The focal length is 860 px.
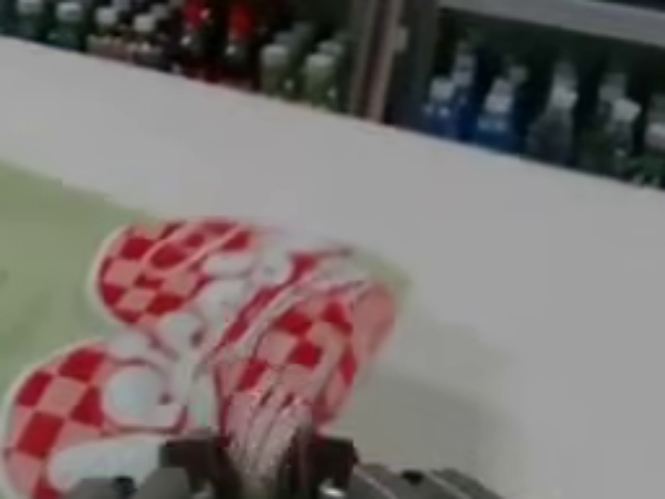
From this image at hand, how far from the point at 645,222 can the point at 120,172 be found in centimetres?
28.2

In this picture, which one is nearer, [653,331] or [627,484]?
[627,484]

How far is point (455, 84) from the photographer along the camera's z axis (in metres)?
1.273

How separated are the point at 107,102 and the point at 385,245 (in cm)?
21.2

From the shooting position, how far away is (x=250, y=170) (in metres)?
0.477

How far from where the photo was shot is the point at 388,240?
0.432 metres

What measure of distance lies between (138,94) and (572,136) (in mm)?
845

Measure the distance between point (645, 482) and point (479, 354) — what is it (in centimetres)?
8.1

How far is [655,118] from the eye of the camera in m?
1.233

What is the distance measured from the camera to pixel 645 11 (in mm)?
1115

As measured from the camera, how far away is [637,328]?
0.398 metres

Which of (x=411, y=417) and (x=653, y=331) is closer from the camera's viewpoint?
(x=411, y=417)

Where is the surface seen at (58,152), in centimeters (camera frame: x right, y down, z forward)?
(-15.3, -5.4, 46.7)

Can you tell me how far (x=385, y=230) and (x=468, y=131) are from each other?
33.80 inches

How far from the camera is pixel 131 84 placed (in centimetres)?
55.4

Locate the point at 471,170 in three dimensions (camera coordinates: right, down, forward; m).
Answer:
(0.078, -0.046, 0.510)

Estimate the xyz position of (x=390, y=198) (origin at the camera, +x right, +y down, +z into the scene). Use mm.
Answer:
(29, -27, 468)

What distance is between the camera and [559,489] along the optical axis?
0.309 meters

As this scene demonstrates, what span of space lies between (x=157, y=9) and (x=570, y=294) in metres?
1.122

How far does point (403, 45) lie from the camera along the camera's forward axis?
1163mm
